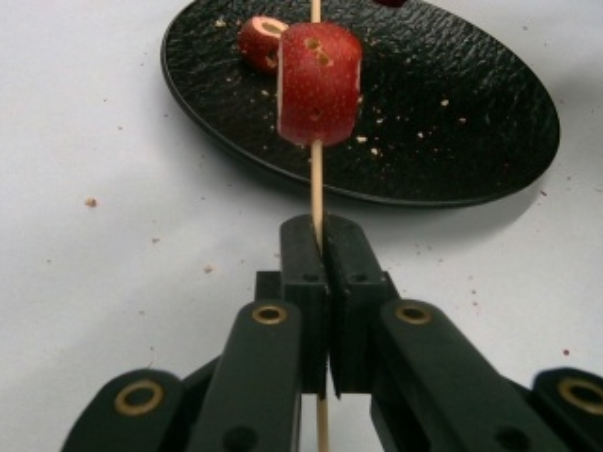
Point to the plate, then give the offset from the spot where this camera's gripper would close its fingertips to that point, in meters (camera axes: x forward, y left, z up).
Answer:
(462, 142), offset (0.094, -0.077, 0.049)

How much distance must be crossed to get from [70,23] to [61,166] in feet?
0.416

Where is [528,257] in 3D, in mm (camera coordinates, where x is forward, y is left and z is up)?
(183, -98, -13)

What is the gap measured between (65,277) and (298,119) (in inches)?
4.04

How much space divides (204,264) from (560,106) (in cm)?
25.3

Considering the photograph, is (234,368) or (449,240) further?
(449,240)

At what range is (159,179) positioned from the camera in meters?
0.173

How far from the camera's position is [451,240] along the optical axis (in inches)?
7.11

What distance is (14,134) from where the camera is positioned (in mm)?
175

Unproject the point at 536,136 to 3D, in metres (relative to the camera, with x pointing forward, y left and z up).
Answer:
(0.208, -0.115, 0.044)

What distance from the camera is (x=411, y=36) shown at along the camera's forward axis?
27.1cm

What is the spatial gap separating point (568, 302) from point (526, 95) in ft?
0.401

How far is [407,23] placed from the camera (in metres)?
0.277

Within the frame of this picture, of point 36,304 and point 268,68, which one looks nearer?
point 36,304

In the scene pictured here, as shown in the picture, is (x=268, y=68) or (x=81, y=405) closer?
(x=81, y=405)

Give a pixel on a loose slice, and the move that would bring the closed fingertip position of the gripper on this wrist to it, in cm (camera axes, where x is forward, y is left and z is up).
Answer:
[260,42], offset (9.2, 2.3, 10.1)

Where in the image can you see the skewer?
(313, 189)

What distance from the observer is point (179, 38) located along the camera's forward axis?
0.206m

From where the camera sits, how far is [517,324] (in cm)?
15.9

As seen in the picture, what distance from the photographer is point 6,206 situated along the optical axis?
151 mm
